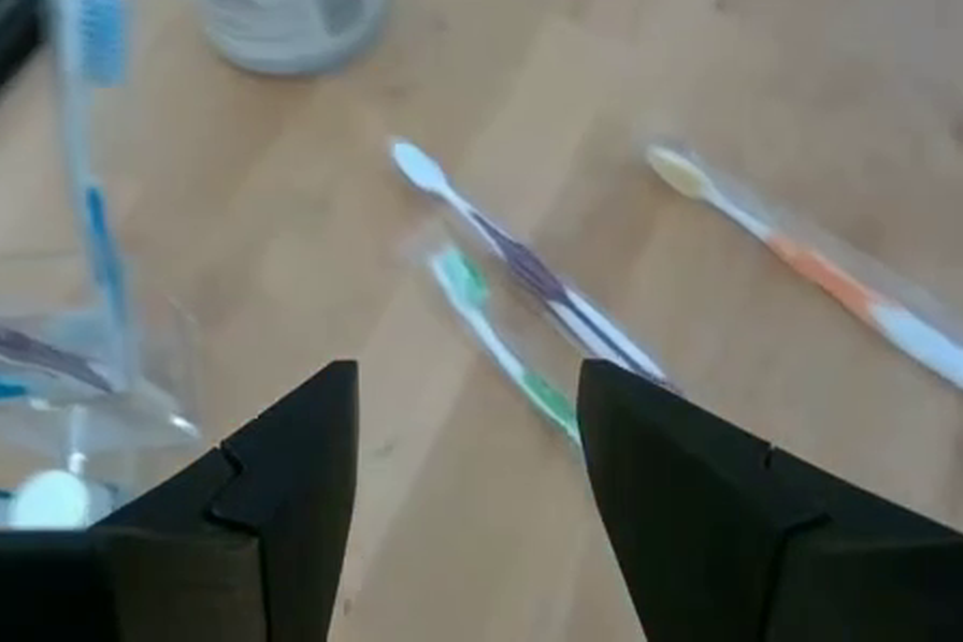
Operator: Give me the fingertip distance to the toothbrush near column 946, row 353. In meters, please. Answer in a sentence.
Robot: The distance from the fingertips to the toothbrush near column 946, row 353 is 0.275 m.
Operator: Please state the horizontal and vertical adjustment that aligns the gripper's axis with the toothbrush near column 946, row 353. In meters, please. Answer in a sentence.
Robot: The in-plane displacement from the gripper axis to the toothbrush near column 946, row 353 amounts to 0.213 m right and 0.076 m down.
